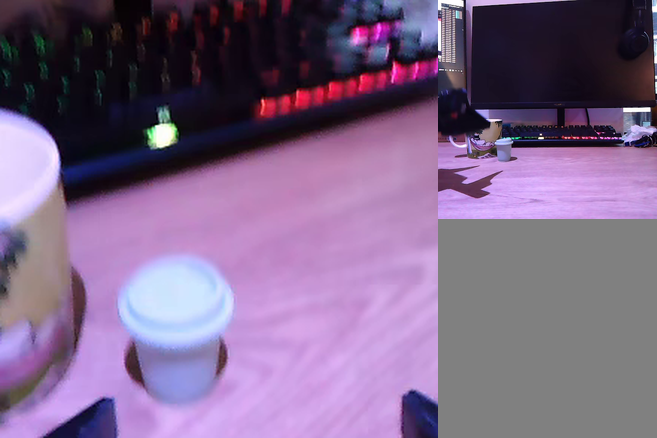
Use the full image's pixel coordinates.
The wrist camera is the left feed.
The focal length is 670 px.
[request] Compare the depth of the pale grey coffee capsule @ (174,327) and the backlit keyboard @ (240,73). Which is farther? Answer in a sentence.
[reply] That would be the backlit keyboard.
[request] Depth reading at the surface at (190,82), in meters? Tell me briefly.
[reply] 0.361 m.
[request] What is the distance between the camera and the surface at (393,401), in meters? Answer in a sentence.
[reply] I'd estimate 0.227 m.
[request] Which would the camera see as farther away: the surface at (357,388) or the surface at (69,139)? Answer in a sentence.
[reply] It would be the surface at (69,139).
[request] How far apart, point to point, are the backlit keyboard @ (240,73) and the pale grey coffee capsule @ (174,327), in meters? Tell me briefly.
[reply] Estimated: 0.208 m.
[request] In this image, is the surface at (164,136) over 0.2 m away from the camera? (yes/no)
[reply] Yes
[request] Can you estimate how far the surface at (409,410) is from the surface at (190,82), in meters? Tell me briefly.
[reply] approx 0.269 m
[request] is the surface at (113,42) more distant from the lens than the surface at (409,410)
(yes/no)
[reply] Yes
